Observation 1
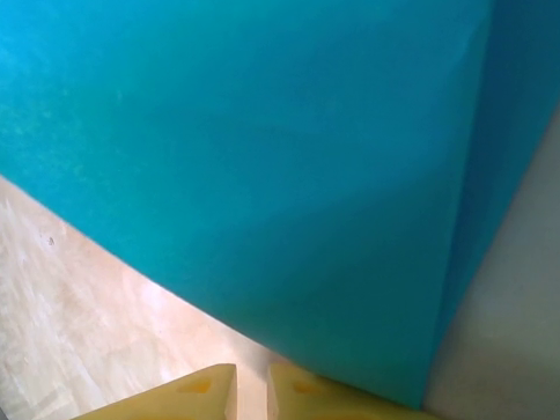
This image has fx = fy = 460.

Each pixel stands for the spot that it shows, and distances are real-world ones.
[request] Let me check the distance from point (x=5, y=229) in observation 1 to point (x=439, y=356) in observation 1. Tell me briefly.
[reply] Somewhere around 20.3cm.
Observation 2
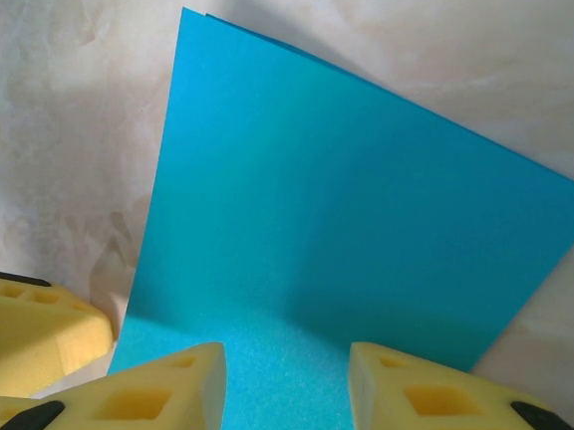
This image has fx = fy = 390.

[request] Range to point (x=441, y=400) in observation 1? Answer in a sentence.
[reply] I'd estimate 7.0cm.
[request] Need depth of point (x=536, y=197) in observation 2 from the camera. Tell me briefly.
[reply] 6.9cm from the camera.
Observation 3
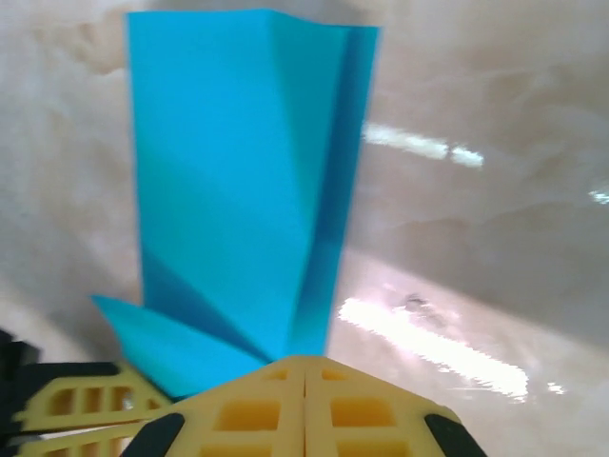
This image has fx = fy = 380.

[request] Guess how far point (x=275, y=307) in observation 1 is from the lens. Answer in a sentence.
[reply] The depth is 8.1cm.
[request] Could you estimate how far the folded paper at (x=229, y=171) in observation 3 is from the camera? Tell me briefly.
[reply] About 13.7cm.
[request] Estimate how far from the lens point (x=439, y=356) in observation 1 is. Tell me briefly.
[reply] Roughly 6.9cm from the viewpoint.
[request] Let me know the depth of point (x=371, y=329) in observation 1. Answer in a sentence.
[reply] It's about 7.4cm away.
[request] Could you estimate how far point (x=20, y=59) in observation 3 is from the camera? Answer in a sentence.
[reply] The depth is 18.8cm.
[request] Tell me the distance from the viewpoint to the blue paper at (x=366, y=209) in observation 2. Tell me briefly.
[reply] Close to 8.6cm.
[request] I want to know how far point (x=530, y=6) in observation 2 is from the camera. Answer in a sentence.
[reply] It's about 6.8cm away.
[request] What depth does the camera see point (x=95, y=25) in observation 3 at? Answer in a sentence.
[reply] The camera is 15.8cm from point (x=95, y=25) in observation 3.
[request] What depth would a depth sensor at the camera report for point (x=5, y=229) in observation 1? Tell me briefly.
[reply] Roughly 20.3cm from the viewpoint.
